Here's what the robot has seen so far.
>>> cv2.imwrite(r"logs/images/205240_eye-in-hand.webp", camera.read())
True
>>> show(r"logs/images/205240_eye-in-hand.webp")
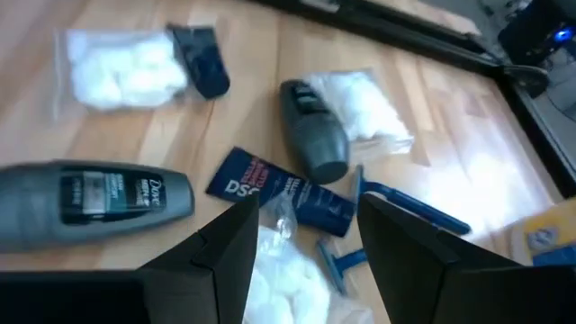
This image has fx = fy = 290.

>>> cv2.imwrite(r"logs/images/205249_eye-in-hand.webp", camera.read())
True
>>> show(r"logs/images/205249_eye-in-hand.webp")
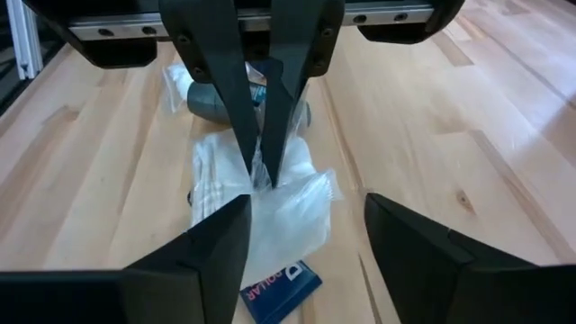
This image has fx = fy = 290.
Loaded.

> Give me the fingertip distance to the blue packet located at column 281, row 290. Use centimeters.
The blue packet located at column 281, row 290 is located 9.2 cm from the end effector's fingertips.
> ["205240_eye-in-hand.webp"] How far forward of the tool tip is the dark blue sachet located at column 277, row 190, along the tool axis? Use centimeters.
Along the gripper's pointing direction, the dark blue sachet located at column 277, row 190 lies ahead of the fingertips by 9.0 cm.
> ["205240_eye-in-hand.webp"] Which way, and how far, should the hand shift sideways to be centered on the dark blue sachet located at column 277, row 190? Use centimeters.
Relative to the jaws, the side-to-side position of the dark blue sachet located at column 277, row 190 is 1.7 cm to the left.
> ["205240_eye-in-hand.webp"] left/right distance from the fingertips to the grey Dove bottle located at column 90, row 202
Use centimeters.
The left/right displacement of the grey Dove bottle located at column 90, row 202 relative to the tool tip is 11.0 cm to the left.
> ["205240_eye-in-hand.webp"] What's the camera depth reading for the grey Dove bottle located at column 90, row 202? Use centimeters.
The grey Dove bottle located at column 90, row 202 is at a depth of 14.7 cm.
